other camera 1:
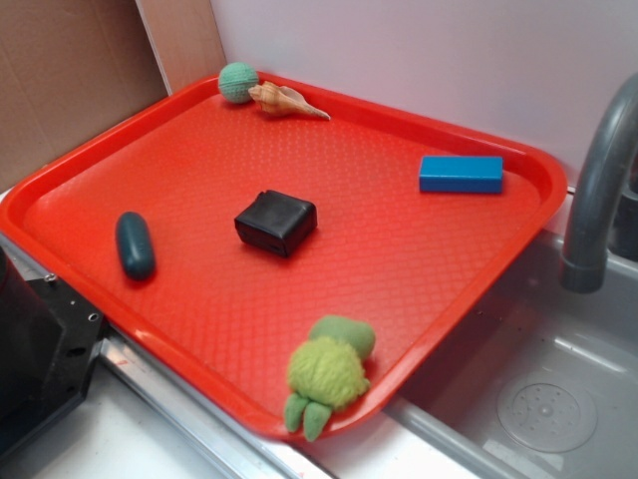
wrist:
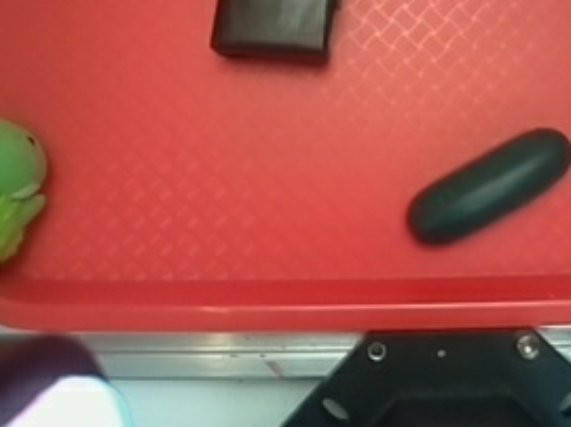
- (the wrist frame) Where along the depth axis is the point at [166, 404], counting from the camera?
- 30.7 cm
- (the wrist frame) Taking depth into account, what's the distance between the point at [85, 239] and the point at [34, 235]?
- 2.2 cm
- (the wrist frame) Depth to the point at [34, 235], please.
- 31.0 cm
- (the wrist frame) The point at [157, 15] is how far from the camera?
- 30.0 cm
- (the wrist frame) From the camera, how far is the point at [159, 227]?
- 30.3 cm
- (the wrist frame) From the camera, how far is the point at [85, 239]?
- 30.7 cm
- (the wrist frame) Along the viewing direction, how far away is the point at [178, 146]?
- 30.1 cm
